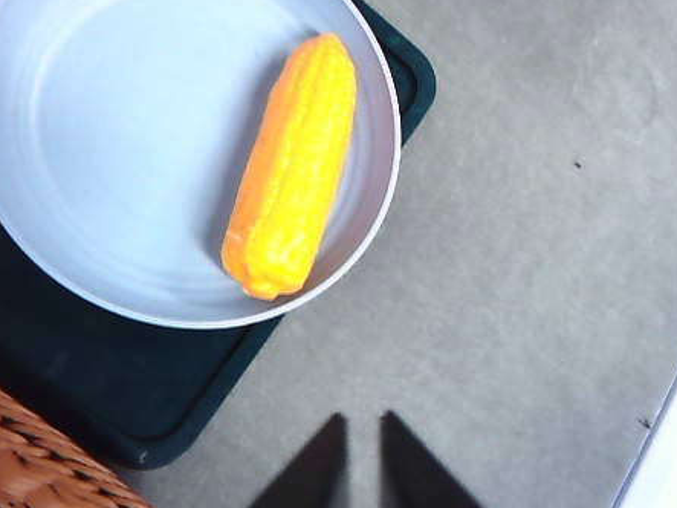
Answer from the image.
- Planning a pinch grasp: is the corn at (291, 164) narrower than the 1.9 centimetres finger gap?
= Nope
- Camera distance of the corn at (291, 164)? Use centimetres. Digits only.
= 32.7
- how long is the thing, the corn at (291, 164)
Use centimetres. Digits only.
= 14.0
